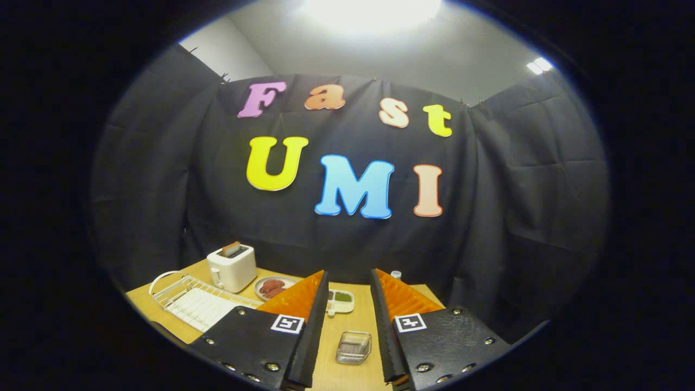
In camera coordinates, the small pale tray at (342, 300) has a depth of 59.9 cm.
In this image, the depth of the boxy white toaster at (232, 267) is roughly 47.7 cm.
The actual distance between the point at (349, 285) and the small pale tray at (342, 300) is close to 16.1 cm.
The distance from the boxy white toaster at (232, 267) to the point at (390, 252) is 68.4 cm.
The camera is separated from the point at (276, 220) by 76.5 cm.
The range from the camera to the point at (349, 285) is 75.8 cm.
Relative to the camera, the point at (362, 279) sits at a depth of 79.3 cm.
The distance between the lens and the point at (333, 157) is 79.7 cm.
